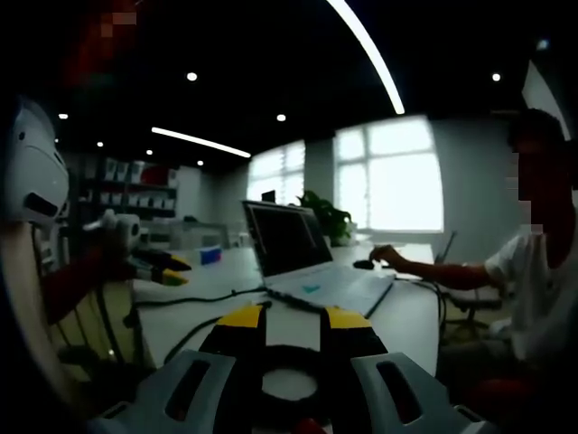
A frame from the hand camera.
Using depth, how far is the surface at (266, 377) from the surface at (416, 265) (feet)? Roughly is fine. Just the number.
2

i need the depth for the surface at (384, 317)
Measure in feet. Roughly is fine. Just the number.
1

Compare the surface at (340, 173) with the surface at (416, 265): which one is closer to the camera?
surface at (416, 265)

Distance of the surface at (214, 146) from camera < 30ft? True or false?
true

